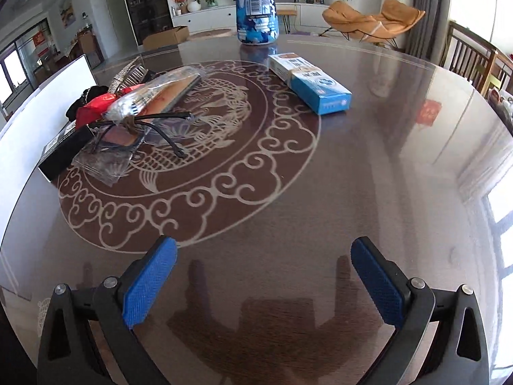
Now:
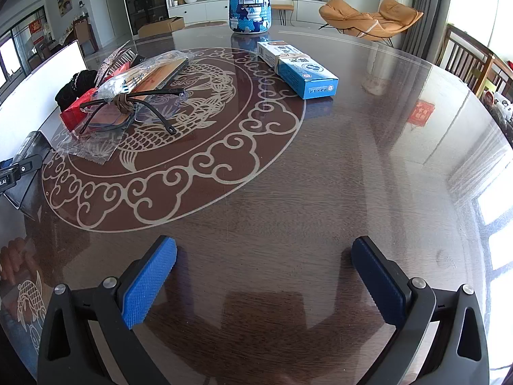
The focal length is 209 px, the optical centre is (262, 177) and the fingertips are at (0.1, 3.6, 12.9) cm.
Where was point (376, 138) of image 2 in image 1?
[386, 147]
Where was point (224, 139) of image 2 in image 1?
[244, 159]
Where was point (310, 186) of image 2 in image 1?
[327, 202]
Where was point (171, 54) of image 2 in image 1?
[182, 71]
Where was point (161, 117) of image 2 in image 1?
[178, 136]
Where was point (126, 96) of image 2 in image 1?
[135, 119]
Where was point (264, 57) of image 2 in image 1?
[276, 70]
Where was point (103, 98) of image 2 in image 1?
[112, 120]
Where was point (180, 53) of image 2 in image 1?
[191, 68]
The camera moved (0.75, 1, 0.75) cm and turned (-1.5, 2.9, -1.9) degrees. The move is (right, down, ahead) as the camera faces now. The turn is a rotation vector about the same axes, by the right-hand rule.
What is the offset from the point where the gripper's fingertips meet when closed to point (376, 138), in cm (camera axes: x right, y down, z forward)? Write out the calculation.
Same point in image 1: (386, 147)
Lens distortion: too large to triangulate
Estimated depth ≈ 16.8 cm
Right of the camera ≈ 10.4 cm
Down from the camera ≈ -3.6 cm
Offset = (right, down, depth) - fingertips = (10.4, -3.6, 16.8) - (0.1, 3.6, 12.9) = (10.3, -7.2, 3.9) cm
Between the fingers? no
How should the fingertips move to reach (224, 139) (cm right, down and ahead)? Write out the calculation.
Same point in image 1: (244, 159)
Lens distortion: small
With the camera's turn undone = (244, 159) rotated by (1.5, -2.9, 1.9) degrees = (234, 153)
Disparity in y = 153 - 139 = 14 px
Pixels from centre = 153 - 177 = -24 px
Depth = (focal length * move down - pixels from centre * move ahead) / disparity = (209 * 1 - (-24) * 0.75) / 14 = (209 - (-18)) / 14 = 227 / 14 = 16.2 cm
Right of the camera = (x - centre x) * depth / focal length = (224 - 262) * 16.2 / 209 = -2.9 cm
Down from the camera = (y - centre y) * depth / focal length = (139 - 177) * 16.2 / 209 = -2.9 cm
Offset = (right, down, depth) - fingertips = (-2.9, -2.9, 16.2) - (0.1, 3.6, 12.9) = (-3.0, -6.5, 3.3) cm
Between the fingers? no
